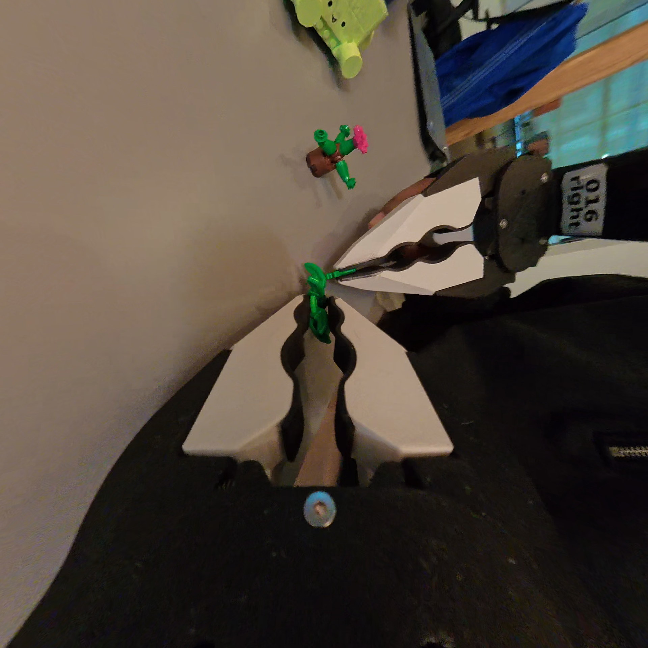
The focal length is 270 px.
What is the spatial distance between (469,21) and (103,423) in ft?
18.036

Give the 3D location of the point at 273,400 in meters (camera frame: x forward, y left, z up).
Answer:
(0.076, 0.014, -0.021)

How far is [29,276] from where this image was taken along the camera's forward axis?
74 millimetres

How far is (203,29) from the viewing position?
0.123 meters

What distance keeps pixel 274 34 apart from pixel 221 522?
236 millimetres

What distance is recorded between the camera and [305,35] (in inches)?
7.33

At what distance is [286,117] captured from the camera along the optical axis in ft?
0.539

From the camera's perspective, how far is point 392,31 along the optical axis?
13.08 inches

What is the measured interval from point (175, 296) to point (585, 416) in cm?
29.6

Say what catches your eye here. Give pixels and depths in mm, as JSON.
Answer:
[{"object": "thin green stalk", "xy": [342, 272], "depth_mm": 156}, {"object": "leafy green stem", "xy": [317, 308], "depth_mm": 149}]

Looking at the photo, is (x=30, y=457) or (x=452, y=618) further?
(x=30, y=457)

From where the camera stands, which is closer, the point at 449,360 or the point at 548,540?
the point at 548,540

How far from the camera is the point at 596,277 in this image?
330 mm

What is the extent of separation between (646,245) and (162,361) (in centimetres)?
332.8

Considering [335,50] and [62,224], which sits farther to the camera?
[335,50]

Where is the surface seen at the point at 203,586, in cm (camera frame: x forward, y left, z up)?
(4.1, 1.8, -4.0)

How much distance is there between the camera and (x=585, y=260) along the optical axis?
2358 mm

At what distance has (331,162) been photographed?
174 millimetres
